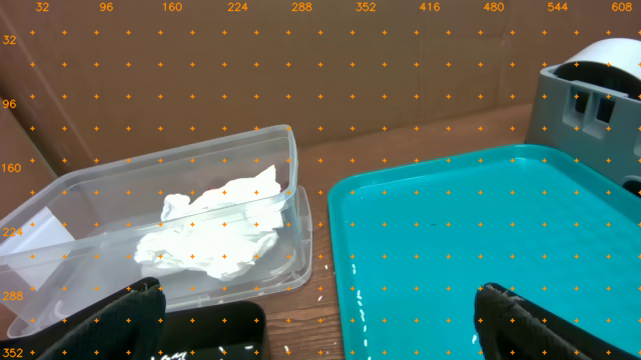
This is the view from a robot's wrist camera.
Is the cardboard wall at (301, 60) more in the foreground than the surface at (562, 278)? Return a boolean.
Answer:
False
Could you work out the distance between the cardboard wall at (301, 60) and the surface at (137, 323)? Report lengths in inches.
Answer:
20.6 in
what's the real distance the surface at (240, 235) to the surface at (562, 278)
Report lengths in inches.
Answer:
11.5 in
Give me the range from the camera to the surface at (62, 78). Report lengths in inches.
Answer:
22.0 in
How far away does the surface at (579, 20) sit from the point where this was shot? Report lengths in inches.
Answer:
21.0 in
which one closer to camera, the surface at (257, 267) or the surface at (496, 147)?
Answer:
The surface at (257, 267)
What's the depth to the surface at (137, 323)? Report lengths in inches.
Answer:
3.2 in
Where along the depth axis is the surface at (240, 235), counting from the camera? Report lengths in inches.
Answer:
13.3 in
